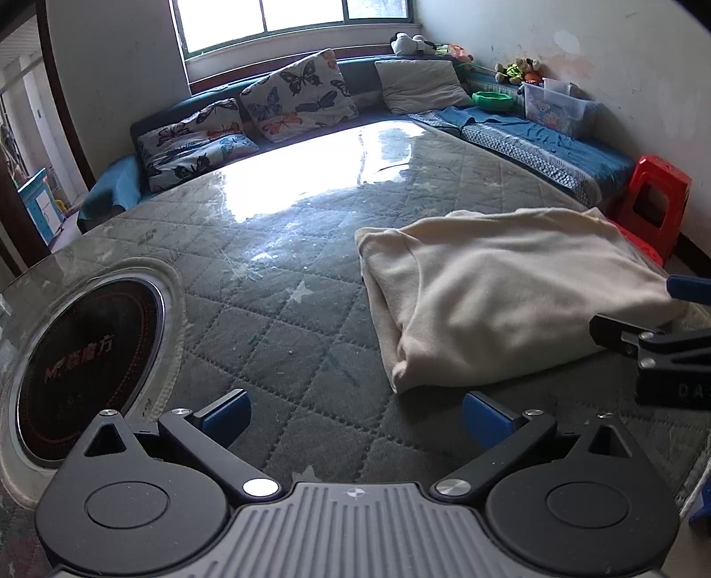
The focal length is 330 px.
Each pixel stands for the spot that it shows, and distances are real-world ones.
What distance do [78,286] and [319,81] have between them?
179.6cm

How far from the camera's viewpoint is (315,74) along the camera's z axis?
1526 mm

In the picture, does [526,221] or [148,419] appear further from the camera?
[526,221]

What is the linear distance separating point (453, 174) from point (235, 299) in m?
0.314

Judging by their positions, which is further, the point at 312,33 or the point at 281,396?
the point at 312,33

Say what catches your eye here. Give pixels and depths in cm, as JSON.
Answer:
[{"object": "round black induction hob", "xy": [84, 369], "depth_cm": 23.3}, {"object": "cream garment", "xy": [502, 293], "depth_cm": 21.0}]

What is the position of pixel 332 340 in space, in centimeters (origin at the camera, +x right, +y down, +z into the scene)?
(-1.8, 2.0, 23.2)

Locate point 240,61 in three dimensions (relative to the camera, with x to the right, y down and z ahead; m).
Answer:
(-0.904, -1.932, 1.869)

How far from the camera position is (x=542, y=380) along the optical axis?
0.190 metres

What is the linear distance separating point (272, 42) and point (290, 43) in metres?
0.146

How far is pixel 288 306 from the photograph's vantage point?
259 mm

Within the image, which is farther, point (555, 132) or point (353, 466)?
point (555, 132)

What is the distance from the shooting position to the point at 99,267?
0.347 m

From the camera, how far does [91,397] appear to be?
21.1cm

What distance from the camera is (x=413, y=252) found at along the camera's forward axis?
0.811 feet

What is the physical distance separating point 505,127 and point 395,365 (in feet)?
5.784

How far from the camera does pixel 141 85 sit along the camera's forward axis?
1.263 m

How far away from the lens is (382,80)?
173.6 centimetres
